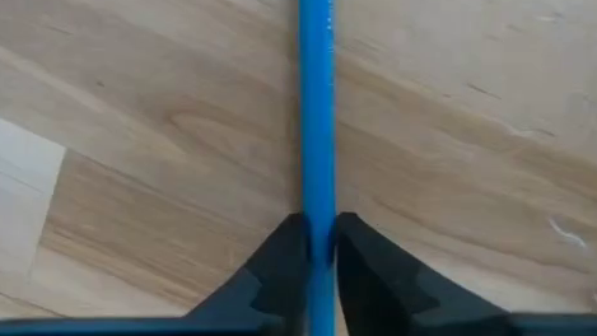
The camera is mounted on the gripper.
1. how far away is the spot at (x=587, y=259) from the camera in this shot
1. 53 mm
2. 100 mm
2.
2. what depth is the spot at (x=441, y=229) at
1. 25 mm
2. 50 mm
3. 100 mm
3.
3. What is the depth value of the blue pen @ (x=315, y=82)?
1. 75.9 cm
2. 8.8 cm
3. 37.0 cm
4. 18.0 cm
2.
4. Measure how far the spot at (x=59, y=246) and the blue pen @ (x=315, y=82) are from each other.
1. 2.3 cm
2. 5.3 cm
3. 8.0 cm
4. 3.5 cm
3.
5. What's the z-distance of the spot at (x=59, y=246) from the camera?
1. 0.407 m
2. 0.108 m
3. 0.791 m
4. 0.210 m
2.
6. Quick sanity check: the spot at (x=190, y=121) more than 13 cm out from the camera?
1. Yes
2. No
2.
